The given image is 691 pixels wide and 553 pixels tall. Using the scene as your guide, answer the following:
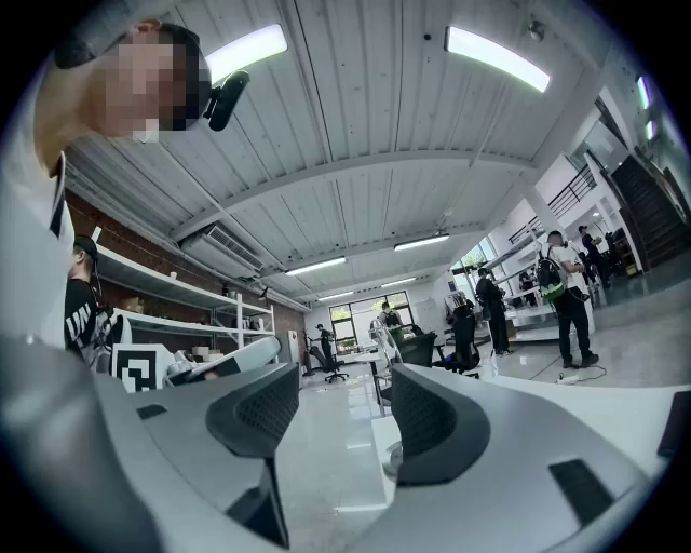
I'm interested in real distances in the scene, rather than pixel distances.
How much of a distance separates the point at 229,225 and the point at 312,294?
3080 mm

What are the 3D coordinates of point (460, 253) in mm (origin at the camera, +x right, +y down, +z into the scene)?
(3531, -881, 4258)

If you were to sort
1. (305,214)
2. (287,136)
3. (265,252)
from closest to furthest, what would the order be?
(287,136)
(305,214)
(265,252)

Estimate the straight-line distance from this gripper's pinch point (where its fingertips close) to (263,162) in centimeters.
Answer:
205.2

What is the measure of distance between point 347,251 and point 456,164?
7.811 ft

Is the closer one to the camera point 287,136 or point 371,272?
point 287,136

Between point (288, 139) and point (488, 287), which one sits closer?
point (288, 139)

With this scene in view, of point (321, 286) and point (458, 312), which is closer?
point (458, 312)

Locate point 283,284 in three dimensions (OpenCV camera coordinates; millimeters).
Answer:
(-1589, 52, 4282)

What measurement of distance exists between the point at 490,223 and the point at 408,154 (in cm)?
303.5

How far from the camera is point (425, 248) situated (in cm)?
387.0

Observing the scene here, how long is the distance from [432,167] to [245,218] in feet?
8.828

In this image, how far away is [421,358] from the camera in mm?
1433

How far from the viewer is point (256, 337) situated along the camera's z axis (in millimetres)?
2874

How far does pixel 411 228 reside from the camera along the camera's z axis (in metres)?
3.075

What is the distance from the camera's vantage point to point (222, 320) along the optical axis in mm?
2461

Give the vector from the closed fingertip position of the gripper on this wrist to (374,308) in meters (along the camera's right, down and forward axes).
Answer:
(0.946, 0.710, 4.674)

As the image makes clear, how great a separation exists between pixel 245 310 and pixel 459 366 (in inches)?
134.36

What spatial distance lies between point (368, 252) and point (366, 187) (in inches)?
57.05

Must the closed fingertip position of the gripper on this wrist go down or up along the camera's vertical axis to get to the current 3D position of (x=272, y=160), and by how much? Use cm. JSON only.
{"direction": "up", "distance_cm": 135.2}

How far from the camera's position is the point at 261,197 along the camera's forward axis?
1.634 metres

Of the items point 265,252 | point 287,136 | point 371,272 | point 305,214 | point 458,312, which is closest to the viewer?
point 287,136

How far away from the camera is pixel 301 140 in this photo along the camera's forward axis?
4.288 ft

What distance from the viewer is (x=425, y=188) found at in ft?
6.959

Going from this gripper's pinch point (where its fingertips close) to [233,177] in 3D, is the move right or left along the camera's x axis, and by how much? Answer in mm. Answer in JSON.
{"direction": "left", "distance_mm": 1219}

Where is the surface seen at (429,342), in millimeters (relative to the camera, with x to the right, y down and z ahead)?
(849, 590, 1447)

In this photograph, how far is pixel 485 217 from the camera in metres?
2.941
